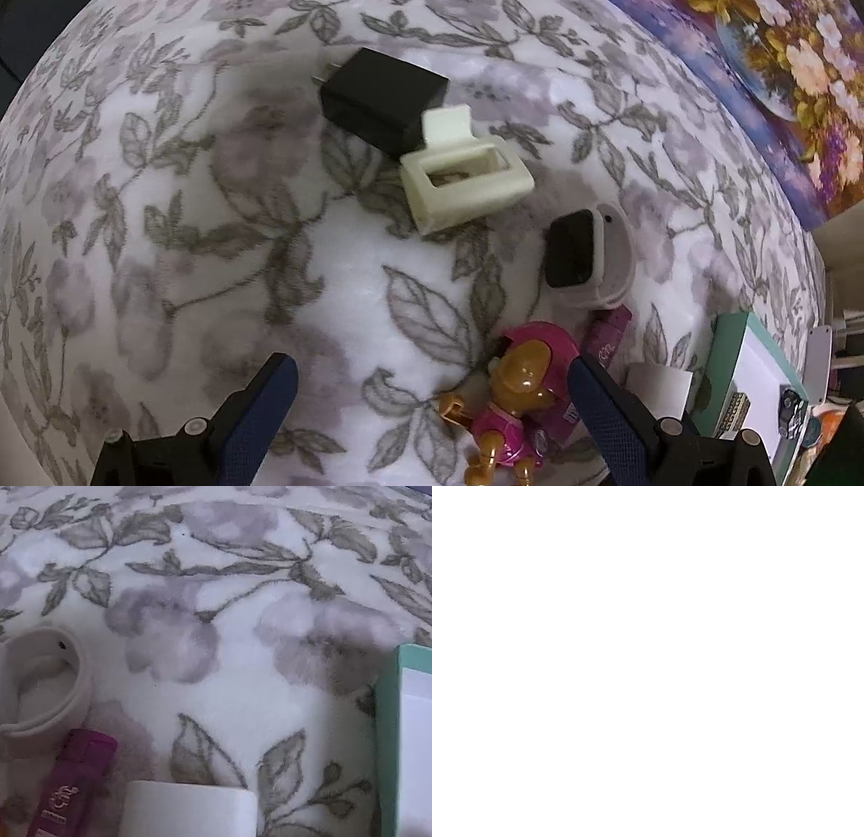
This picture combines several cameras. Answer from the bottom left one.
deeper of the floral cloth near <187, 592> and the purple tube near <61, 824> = floral cloth
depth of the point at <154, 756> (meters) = 0.134
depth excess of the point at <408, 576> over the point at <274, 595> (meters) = 0.029
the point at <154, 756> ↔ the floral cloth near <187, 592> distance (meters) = 0.088
